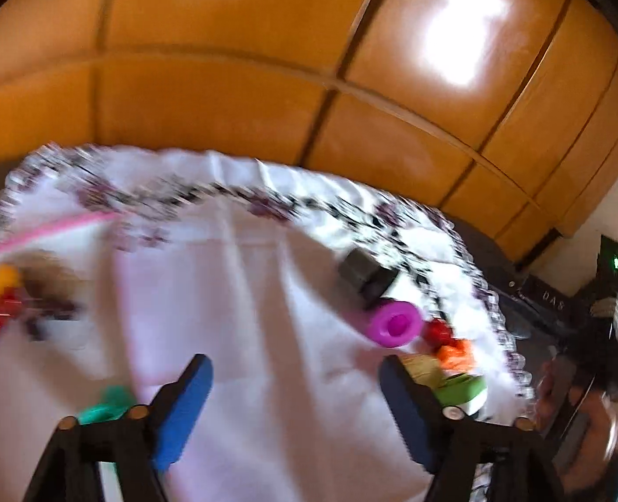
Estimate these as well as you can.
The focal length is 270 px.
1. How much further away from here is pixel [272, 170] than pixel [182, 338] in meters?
about 0.200 m
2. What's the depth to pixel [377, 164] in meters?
about 0.496 m
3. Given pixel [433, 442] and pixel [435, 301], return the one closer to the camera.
pixel [433, 442]
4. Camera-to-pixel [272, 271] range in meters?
about 0.261 m
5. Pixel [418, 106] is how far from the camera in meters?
about 0.407 m
